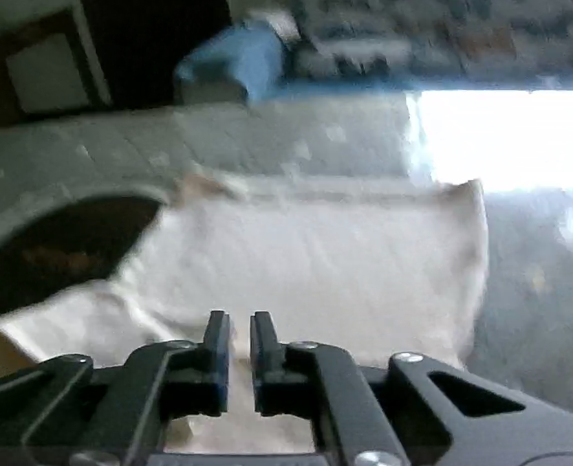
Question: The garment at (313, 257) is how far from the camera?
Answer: 14.0 inches

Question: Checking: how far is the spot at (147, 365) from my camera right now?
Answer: 3.8 inches

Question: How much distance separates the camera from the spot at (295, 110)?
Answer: 23.8 inches

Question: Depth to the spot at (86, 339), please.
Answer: 11.9 inches

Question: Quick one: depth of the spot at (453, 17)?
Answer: 61.3 inches

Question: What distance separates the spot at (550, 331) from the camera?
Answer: 10.4 inches

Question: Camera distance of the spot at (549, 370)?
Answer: 9.6 inches

